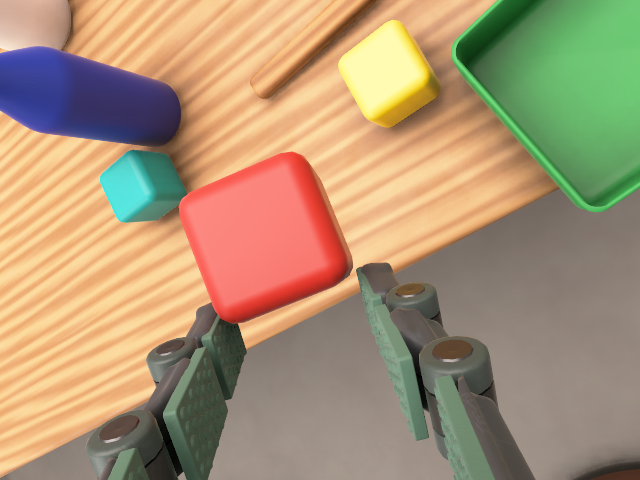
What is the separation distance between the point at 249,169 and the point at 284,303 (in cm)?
4.7

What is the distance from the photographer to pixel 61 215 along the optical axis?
0.502 m

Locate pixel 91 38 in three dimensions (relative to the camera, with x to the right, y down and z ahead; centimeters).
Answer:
(-22.4, -19.8, 46.2)

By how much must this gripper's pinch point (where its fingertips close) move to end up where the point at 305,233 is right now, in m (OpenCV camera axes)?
(0.002, -0.035, -0.012)

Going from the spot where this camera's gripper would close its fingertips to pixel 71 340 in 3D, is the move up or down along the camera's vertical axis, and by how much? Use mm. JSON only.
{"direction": "down", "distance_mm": 76}

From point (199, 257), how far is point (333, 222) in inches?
1.85

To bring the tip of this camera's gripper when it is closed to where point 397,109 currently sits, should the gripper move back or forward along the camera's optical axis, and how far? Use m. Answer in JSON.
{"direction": "forward", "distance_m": 0.142}

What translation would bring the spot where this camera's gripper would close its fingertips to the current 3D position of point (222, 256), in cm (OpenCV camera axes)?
(-2.5, -2.8, -1.0)

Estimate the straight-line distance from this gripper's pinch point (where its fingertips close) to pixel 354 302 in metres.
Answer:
0.995

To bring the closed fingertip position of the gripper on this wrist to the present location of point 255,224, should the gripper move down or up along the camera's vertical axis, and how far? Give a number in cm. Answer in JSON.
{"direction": "up", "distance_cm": 3.8}

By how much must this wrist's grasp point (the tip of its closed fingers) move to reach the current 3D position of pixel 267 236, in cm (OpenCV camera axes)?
(-1.0, -3.4, -1.1)

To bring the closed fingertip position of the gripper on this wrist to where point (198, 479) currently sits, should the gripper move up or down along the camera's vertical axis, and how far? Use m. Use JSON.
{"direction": "down", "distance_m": 0.027}

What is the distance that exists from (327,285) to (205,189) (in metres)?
0.053

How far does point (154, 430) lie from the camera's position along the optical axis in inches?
4.35

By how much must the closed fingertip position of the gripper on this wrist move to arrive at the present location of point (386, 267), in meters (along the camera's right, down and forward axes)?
(0.032, -0.023, 0.007)

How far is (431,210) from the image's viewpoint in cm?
34.4

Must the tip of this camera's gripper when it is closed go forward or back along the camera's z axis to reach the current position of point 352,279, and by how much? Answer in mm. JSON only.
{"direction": "forward", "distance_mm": 206}

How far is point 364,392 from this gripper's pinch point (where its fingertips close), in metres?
1.057

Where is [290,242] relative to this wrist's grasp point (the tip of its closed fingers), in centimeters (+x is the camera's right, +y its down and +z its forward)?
(-0.3, -3.2, -1.2)

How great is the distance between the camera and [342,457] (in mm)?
1201
